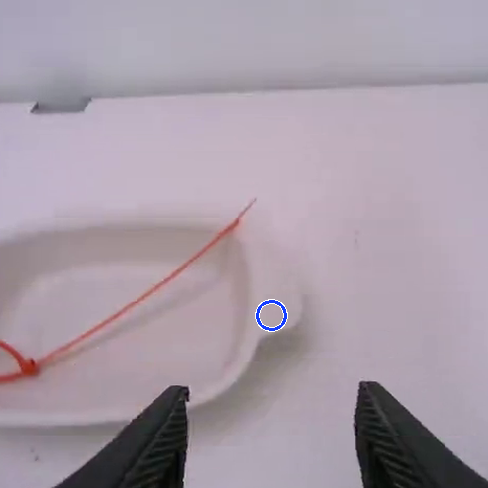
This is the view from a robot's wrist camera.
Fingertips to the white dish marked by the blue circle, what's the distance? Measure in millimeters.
Around 145 millimeters to the white dish marked by the blue circle.
